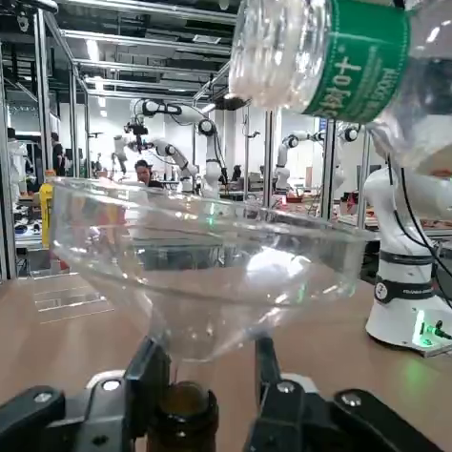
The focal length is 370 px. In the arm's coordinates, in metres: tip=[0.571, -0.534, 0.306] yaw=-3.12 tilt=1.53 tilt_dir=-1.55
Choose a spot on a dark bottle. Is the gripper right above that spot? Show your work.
Dark bottle: pixel (183, 428)
Where the gripper would land: (211, 393)
Error right in the picture: about -0.009 m
Error up in the picture: about -0.017 m
Picture right, in the arm's axes = (cos(yaw), sin(yaw)) = (cos(-3.12), sin(-3.12)) = (-1.000, -0.022)
Picture up, in the arm's axes = (-sin(yaw), cos(yaw)) = (0.022, -1.000)
Move = error right * picture right + error up * picture up = -0.009 * (-1.000, -0.022) + (-0.017) * (0.022, -1.000) = (0.009, 0.017) m
New position = tip + move = (0.571, -0.534) + (0.009, 0.017) = (0.580, -0.517) m
Distance to move = sqrt(0.009^2 + 0.017^2) = 0.019 m
Lined up (within 0.02 m)? 0.019 < 0.02, so yes
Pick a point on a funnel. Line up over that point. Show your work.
Funnel: pixel (206, 272)
Where the gripper would land: (211, 393)
Error right in the picture: about 0.002 m
Error up in the picture: about -0.043 m, after correcting for the viewing angle (in raw pixels, the point is above the landing spot)
Picture right, in the arm's axes = (cos(yaw), sin(yaw)) = (cos(-3.12), sin(-3.12)) = (-1.000, -0.022)
Picture up, in the arm's axes = (-sin(yaw), cos(yaw)) = (0.022, -1.000)
Move = error right * picture right + error up * picture up = 0.002 * (-1.000, -0.022) + (-0.043) * (0.022, -1.000) = (-0.003, 0.043) m
New position = tip + move = (0.571, -0.534) + (-0.003, 0.043) = (0.568, -0.491) m
Distance to move = sqrt((-0.003)^2 + 0.043^2) = 0.043 m
Already lined up (within 0.02 m)? 0.043 >= 0.02, so no
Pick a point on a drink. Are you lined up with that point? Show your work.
Drink: pixel (437, 75)
Where the gripper would land: (211, 393)
Error right in the picture: about 0.115 m
Error up in the picture: about 0.060 m
Picture right, in the arm's axes = (cos(yaw), sin(yaw)) = (cos(-3.12), sin(-3.12)) = (-1.000, -0.022)
Picture up, in the arm's axes = (-sin(yaw), cos(yaw)) = (0.022, -1.000)
Move = error right * picture right + error up * picture up = 0.115 * (-1.000, -0.022) + 0.060 * (0.022, -1.000) = (-0.114, -0.063) m
New position = tip + move = (0.571, -0.534) + (-0.114, -0.063) = (0.457, -0.597) m
Distance to move = sqrt((-0.114)^2 + (-0.063)^2) = 0.130 m
Lined up (within 0.02 m)? 0.130 >= 0.02, so no
